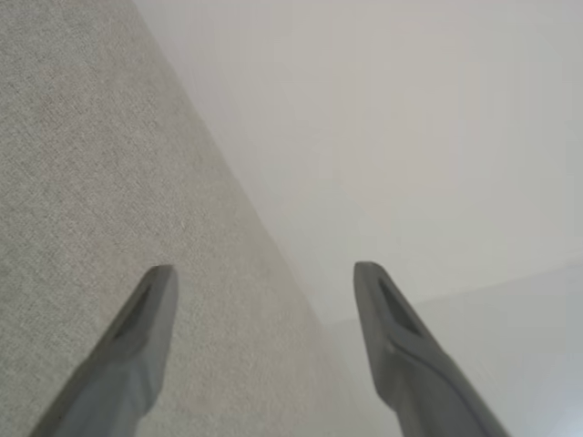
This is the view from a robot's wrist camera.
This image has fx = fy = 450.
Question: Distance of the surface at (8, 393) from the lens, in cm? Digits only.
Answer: 15.5

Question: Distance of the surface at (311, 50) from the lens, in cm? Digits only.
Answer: 56.1

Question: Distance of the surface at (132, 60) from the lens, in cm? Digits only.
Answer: 30.2

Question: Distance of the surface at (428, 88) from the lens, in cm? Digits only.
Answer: 58.2

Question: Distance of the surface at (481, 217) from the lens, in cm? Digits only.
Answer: 70.7

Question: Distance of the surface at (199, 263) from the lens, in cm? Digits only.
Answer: 29.2

